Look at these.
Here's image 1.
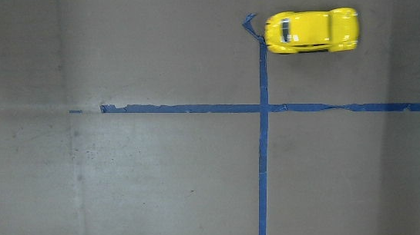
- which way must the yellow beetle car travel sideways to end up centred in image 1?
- Left.
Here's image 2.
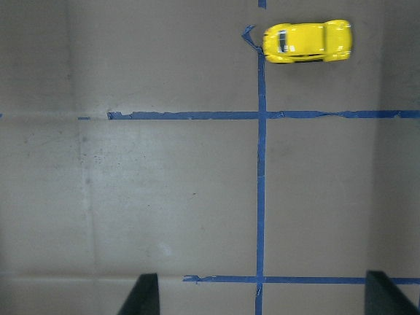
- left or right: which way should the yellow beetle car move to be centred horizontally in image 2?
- Left.
